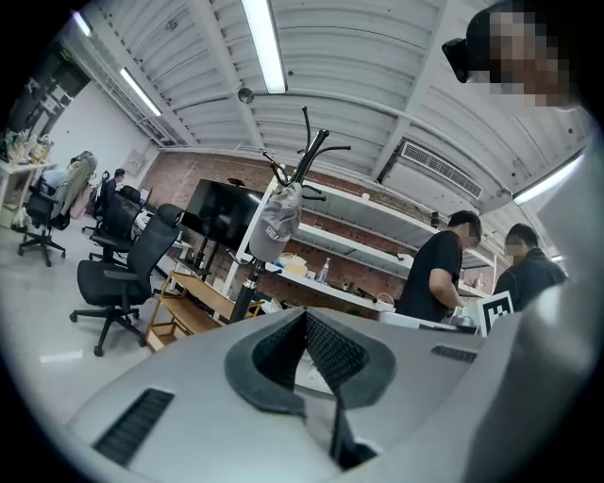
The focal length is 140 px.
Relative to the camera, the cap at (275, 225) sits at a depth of 0.39 m.
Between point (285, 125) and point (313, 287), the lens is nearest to point (313, 287).
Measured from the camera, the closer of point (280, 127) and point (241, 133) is point (280, 127).
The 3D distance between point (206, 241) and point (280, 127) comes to 1.94 m.
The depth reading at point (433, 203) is 1.59 m.
